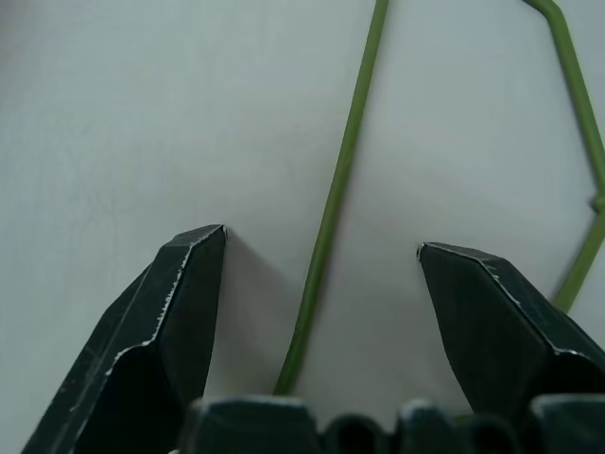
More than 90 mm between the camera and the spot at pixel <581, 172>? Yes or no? Yes
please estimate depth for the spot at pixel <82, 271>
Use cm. 9.8 cm
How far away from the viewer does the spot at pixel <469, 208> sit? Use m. 0.110 m
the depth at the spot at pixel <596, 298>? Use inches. 4.0 in
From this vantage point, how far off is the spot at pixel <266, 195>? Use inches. 4.2 in
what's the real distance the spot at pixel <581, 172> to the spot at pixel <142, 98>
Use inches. 5.5 in
